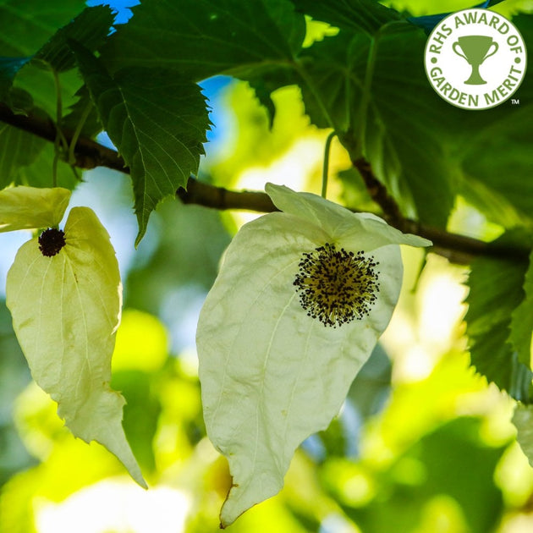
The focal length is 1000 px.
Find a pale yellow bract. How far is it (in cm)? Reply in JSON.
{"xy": [282, 341], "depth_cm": 36.7}
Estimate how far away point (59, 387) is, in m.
0.372
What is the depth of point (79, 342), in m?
0.374
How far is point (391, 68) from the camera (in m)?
0.475
